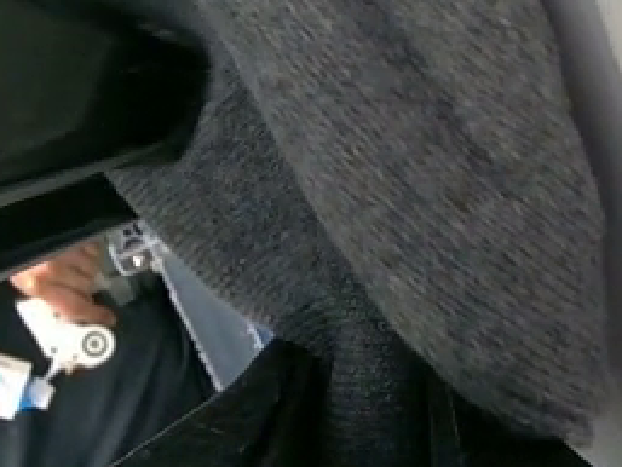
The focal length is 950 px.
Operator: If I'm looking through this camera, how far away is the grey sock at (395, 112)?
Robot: 8.9 cm
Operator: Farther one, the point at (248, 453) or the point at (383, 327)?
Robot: the point at (383, 327)
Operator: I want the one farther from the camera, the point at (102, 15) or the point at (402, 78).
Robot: the point at (102, 15)
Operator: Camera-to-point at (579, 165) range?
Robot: 8.6 cm
